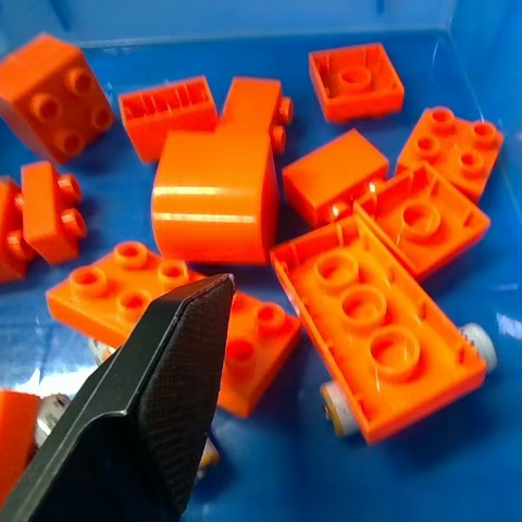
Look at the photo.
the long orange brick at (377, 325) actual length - 5.9 cm
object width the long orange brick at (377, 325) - 3.1 cm
